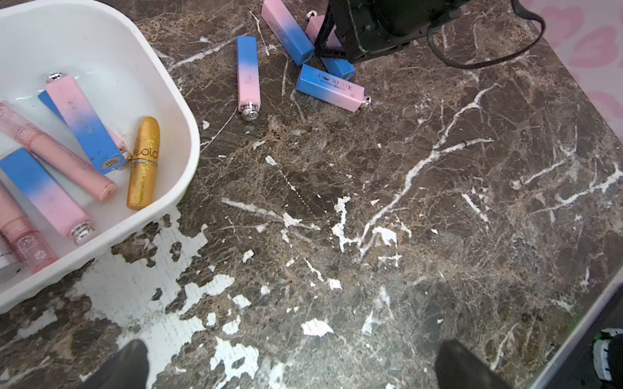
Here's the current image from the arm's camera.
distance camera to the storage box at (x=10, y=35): 19.6 centimeters
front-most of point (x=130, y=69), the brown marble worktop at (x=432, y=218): Point (x=130, y=69)
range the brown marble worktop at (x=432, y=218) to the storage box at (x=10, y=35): 38.3 centimeters
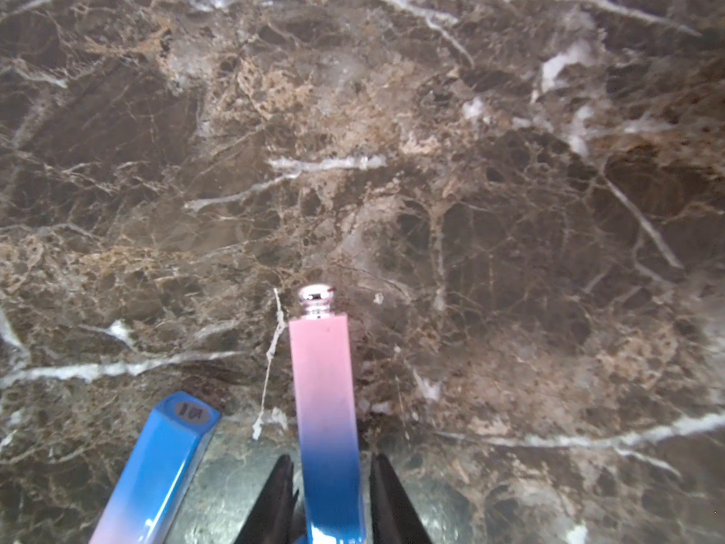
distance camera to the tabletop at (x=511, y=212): 13.0 centimeters
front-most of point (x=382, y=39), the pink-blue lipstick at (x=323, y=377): The pink-blue lipstick at (x=323, y=377)
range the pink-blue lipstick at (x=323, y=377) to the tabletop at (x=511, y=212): 9.5 centimeters
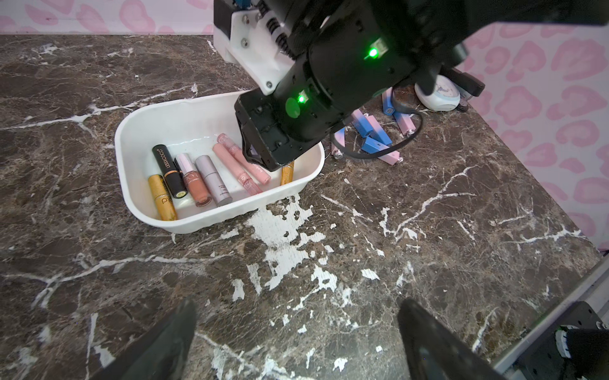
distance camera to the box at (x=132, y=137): 27.1 centimeters
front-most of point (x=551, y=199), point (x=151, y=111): Point (x=151, y=111)
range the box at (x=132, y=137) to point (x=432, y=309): 46.2 centimeters
